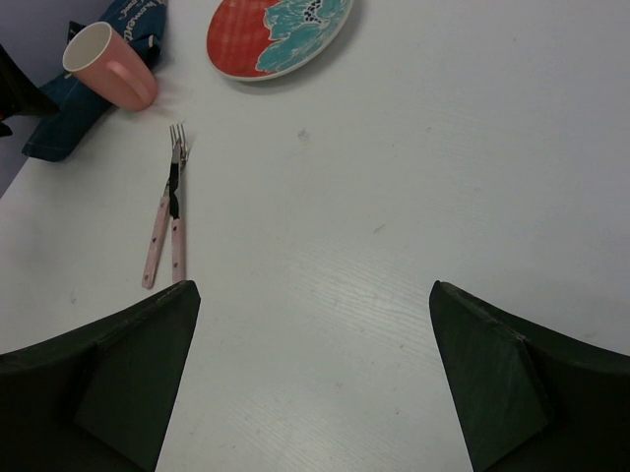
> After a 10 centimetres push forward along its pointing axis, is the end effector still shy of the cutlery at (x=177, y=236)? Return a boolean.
True
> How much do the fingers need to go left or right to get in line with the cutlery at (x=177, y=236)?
15.8 centimetres to the left.
